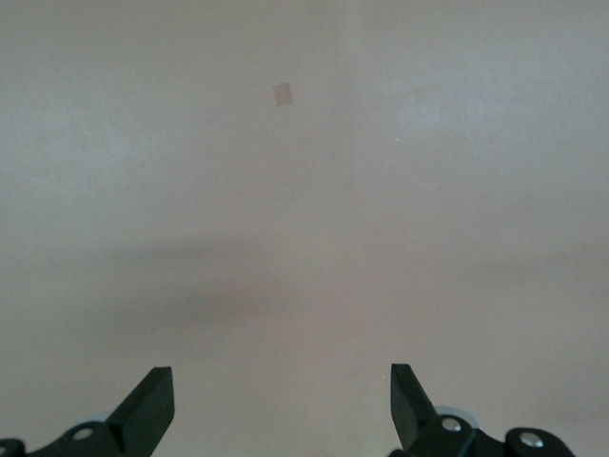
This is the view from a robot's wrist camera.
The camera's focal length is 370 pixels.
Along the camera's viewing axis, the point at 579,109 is 52.6 cm out.
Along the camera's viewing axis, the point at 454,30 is 51.0 cm out.
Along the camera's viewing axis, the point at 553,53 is 51.3 cm out.
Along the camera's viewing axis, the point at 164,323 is 59.2 cm out.
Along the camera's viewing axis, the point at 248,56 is 51.9 cm out.
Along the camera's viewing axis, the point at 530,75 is 51.9 cm out.
